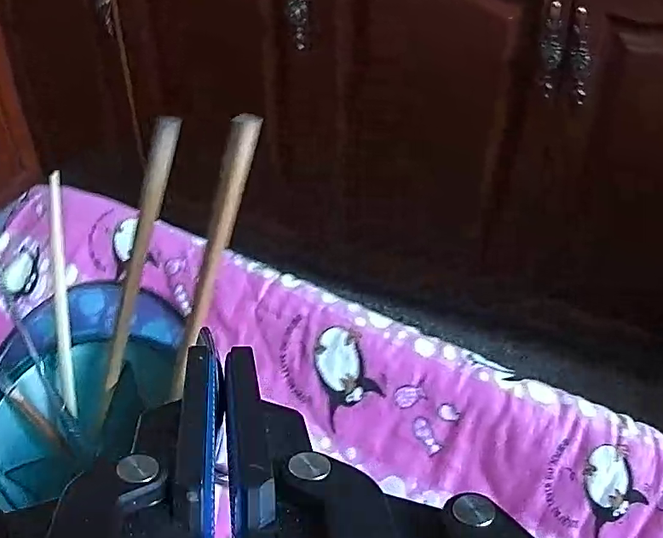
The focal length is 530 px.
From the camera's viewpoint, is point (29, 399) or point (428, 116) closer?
point (29, 399)

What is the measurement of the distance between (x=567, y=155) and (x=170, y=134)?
712mm

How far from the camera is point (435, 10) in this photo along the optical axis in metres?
0.683

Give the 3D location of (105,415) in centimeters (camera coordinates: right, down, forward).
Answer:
(-11.0, 7.6, 24.0)

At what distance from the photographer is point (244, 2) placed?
766mm

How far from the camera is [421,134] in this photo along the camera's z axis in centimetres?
82.7

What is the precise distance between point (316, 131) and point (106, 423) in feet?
2.400

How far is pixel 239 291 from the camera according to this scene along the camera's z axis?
1.167 ft

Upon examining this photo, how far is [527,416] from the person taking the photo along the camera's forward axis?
0.291 m

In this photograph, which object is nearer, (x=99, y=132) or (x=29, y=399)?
(x=29, y=399)

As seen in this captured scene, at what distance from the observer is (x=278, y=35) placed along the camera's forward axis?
2.590 feet

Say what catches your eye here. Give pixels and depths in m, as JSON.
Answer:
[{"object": "pink-clothed desk", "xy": [499, 443], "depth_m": 0.291}, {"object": "teal cup", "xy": [10, 455], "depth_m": 0.206}]

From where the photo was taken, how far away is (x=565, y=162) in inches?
29.94

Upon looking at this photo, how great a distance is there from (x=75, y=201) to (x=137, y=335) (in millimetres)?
239

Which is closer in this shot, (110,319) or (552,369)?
(110,319)

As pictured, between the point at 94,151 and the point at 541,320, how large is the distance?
1059mm

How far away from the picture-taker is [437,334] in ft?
3.451

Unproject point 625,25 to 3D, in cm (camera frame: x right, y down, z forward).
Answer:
(42.9, -31.4, 58.9)
